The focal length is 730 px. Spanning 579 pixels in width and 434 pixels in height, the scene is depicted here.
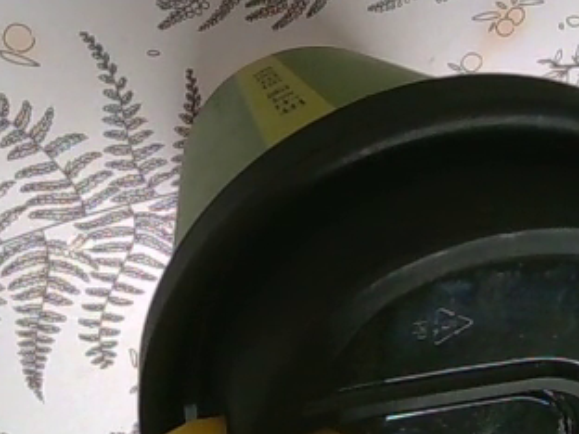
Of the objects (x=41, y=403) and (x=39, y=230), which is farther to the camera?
(x=41, y=403)

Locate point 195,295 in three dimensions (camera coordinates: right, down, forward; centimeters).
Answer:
(-1.2, 1.0, 9.0)

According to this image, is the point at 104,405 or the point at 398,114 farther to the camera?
the point at 104,405

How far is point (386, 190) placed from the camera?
0.288ft

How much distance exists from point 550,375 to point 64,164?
0.140 m

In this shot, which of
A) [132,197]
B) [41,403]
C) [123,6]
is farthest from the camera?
[41,403]

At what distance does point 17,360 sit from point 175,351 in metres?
0.139

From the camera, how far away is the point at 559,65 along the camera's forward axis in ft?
0.679

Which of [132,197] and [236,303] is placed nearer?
[236,303]

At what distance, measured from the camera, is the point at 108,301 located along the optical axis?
8.26 inches

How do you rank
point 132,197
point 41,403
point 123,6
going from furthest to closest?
point 41,403 → point 132,197 → point 123,6

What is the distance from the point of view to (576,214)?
8.3cm

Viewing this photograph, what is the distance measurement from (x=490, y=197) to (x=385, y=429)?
0.107 ft

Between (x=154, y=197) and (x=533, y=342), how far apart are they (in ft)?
0.423

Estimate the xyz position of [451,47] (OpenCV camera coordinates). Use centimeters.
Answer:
(4.4, -4.6, 19.9)

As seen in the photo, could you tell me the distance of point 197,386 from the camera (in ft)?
0.314

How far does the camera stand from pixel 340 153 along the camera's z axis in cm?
8.6

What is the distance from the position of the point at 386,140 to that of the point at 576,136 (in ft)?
0.080

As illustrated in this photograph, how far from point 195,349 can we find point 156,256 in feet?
0.382

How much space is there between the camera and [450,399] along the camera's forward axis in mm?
91

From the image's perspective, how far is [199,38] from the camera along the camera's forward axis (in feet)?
0.605

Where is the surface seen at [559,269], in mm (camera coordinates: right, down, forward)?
(31, 6, 87)

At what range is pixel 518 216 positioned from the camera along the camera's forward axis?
8.1cm
